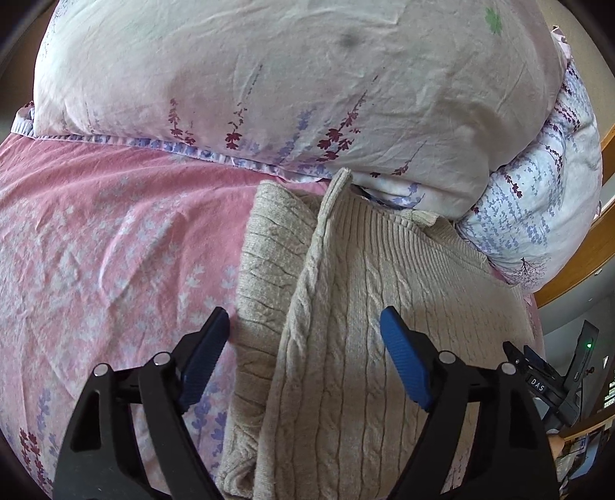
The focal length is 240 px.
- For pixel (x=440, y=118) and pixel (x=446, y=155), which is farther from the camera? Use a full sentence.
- Comparing pixel (x=440, y=118) with pixel (x=446, y=155), the object at greater depth is pixel (x=446, y=155).
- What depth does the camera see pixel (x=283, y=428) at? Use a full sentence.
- From the viewpoint of this photo, pixel (x=283, y=428) is 3.2 inches away.
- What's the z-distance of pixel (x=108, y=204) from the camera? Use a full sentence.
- Seen from the camera, pixel (x=108, y=204) lies at a depth of 4.5 inches.
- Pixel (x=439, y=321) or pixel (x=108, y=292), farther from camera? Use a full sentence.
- Of the two, pixel (x=439, y=321) and pixel (x=108, y=292), the farther is pixel (x=439, y=321).
